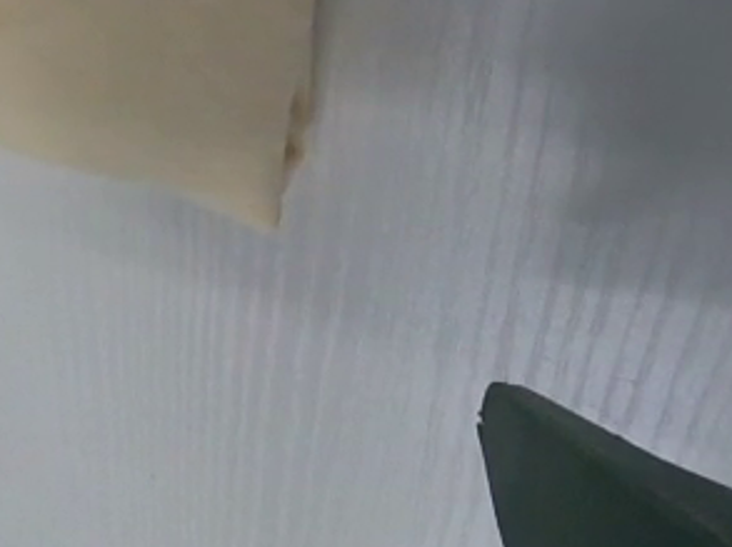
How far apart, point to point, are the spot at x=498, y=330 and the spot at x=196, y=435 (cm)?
8.4 cm.
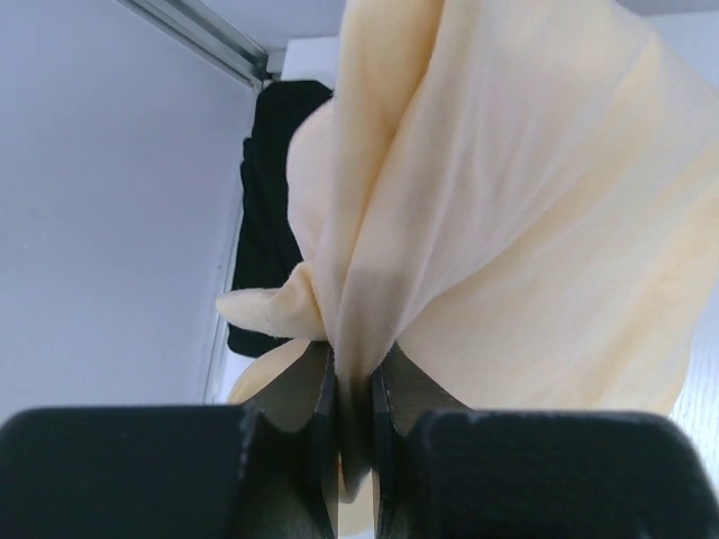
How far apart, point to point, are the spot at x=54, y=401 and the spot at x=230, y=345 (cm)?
14.0 cm.
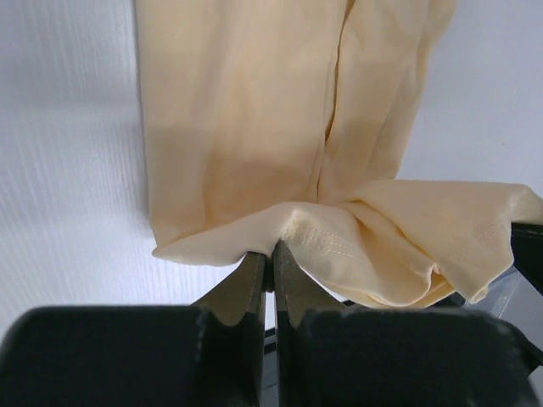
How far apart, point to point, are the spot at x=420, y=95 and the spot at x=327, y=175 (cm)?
10.8 cm.
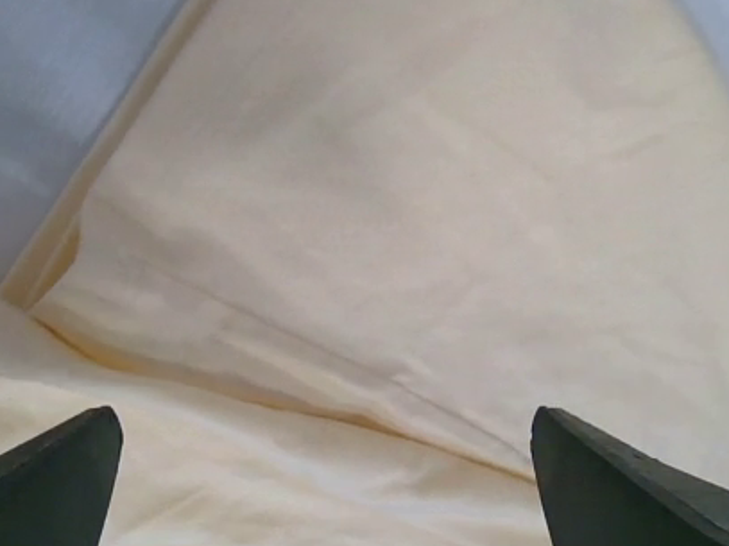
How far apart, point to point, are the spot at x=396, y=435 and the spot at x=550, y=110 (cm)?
12.2 cm.
